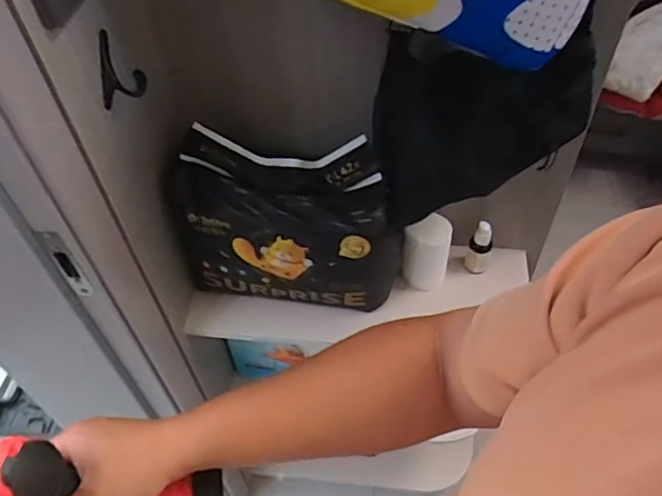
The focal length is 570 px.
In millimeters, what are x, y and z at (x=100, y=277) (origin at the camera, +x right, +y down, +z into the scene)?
(-280, 36, 686)

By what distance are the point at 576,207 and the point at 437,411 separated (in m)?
1.585

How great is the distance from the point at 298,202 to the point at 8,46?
37.9 centimetres

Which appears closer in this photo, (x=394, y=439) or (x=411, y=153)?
(x=394, y=439)

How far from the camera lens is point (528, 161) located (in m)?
0.624

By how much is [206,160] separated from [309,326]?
30.1 centimetres

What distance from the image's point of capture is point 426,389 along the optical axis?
42.5 centimetres

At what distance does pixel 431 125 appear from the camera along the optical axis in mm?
674

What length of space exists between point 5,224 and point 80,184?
0.092 metres

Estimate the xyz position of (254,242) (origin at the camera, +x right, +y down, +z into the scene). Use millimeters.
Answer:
(-107, -8, 785)

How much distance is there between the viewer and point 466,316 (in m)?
0.436

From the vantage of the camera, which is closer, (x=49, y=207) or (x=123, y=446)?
(x=123, y=446)

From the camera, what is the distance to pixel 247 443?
0.423 m

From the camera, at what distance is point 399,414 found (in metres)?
0.427

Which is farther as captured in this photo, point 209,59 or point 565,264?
point 209,59

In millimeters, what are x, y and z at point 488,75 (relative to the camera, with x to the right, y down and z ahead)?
(159, -174, 571)

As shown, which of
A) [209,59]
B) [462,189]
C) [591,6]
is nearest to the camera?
[591,6]

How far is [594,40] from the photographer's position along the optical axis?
0.547 m

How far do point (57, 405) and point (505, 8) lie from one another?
0.901m

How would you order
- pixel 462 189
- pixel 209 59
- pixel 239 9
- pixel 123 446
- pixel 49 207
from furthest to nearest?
pixel 209 59 > pixel 239 9 > pixel 462 189 > pixel 49 207 > pixel 123 446

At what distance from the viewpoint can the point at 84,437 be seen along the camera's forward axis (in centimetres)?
41.6

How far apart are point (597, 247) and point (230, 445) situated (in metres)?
0.289

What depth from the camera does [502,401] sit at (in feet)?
1.097
